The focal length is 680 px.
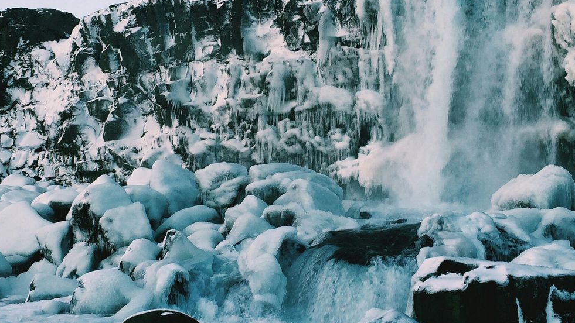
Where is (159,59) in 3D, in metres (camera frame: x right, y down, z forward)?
(-3.67, -2.90, 19.03)

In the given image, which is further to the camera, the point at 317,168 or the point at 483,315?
the point at 317,168

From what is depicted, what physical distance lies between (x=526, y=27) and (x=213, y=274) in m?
8.88

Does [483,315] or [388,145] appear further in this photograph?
[388,145]

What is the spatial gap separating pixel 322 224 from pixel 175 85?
8.86 metres

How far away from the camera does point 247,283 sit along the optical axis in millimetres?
8924

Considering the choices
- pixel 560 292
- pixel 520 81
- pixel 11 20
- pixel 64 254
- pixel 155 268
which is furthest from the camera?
pixel 11 20

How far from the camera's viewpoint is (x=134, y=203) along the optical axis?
468 inches

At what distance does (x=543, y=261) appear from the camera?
748 cm

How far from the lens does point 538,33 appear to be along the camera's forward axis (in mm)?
14053

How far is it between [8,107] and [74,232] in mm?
12967

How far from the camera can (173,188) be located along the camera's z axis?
44.2 ft

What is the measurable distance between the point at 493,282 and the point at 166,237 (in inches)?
203

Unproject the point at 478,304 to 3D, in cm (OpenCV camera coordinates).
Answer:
(187, 140, 684)

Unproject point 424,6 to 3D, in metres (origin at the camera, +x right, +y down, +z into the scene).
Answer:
(3.13, -3.59, 15.61)

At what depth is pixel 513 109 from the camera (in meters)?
14.5

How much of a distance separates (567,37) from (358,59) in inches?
180

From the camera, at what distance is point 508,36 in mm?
14650

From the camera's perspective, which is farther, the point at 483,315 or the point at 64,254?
the point at 64,254

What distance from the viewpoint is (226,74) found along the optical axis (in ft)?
58.5

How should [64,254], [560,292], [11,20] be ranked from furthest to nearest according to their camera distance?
1. [11,20]
2. [64,254]
3. [560,292]

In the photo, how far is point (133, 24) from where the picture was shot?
63.5 ft

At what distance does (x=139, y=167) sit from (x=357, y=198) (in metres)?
6.18
